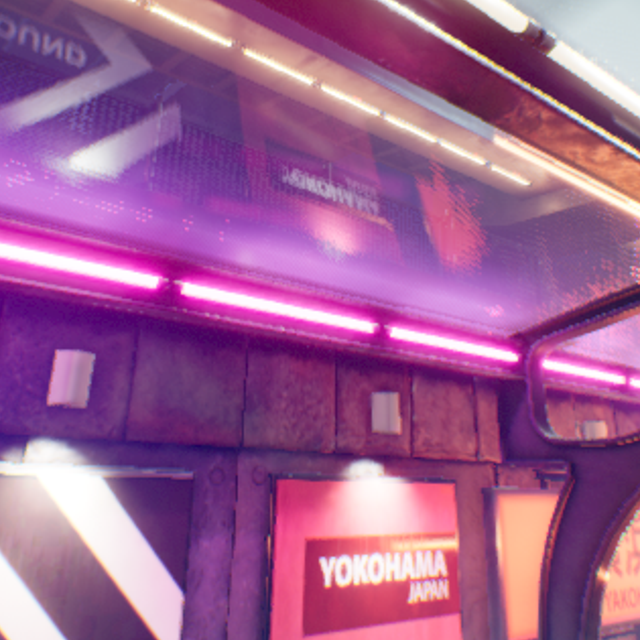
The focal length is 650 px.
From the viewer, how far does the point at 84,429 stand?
18.2 ft

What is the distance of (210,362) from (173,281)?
1506 millimetres

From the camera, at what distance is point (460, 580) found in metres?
8.36

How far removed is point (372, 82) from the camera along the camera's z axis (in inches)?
629

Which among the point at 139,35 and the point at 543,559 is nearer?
the point at 543,559

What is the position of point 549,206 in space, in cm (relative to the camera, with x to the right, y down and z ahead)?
(792, -410, 2258)

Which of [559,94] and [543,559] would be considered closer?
[559,94]

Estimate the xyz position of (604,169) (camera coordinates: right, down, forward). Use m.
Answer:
(1.67, -0.91, 3.80)

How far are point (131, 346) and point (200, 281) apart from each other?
3.44 ft

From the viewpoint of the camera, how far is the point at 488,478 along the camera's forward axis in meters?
9.00

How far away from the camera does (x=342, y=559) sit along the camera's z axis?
7056mm

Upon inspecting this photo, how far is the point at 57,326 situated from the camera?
18.0 feet

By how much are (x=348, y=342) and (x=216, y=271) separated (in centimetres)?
153

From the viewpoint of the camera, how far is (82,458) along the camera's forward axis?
5552mm

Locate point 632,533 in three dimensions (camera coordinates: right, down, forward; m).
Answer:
(4.55, 2.97, 10.53)

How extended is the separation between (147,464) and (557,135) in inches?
172

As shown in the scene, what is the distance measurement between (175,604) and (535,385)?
15.0 feet

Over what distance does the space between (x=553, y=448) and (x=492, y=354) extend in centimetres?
119

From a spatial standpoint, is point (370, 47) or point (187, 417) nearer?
point (370, 47)

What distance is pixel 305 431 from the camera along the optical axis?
23.2ft

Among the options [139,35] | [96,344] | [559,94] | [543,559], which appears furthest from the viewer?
[139,35]

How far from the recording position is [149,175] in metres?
6.67

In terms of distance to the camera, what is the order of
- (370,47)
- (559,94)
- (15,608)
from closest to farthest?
1. (370,47)
2. (559,94)
3. (15,608)
